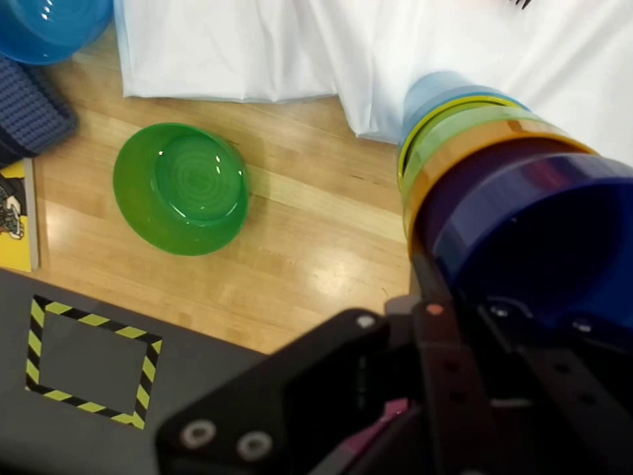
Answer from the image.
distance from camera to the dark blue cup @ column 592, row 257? The camera is 19.3 cm from the dark blue cup @ column 592, row 257.
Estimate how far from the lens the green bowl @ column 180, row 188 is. It's roughly 47.6 cm from the lens.
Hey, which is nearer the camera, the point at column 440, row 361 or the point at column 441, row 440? The nearer one is the point at column 441, row 440.
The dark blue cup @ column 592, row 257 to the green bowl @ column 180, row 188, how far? They're about 37.8 cm apart.
